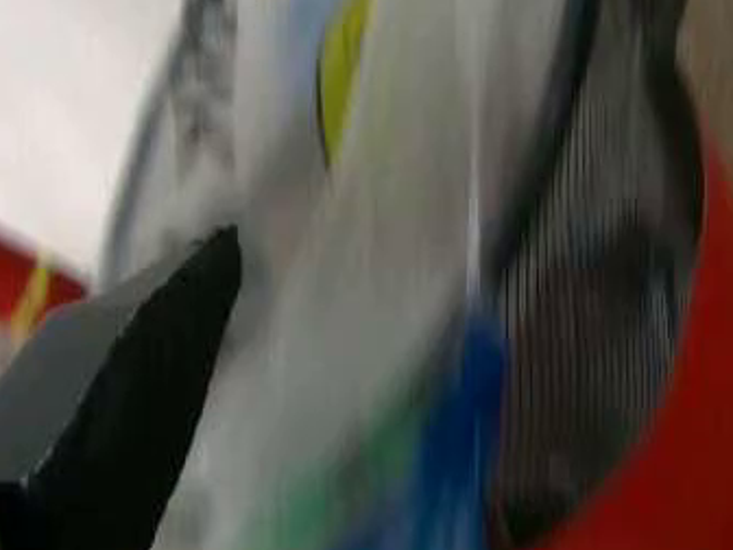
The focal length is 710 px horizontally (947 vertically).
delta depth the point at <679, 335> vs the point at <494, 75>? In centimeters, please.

5 centimetres

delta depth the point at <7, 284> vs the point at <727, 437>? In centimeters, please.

72 centimetres

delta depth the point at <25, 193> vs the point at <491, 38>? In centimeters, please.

68 centimetres

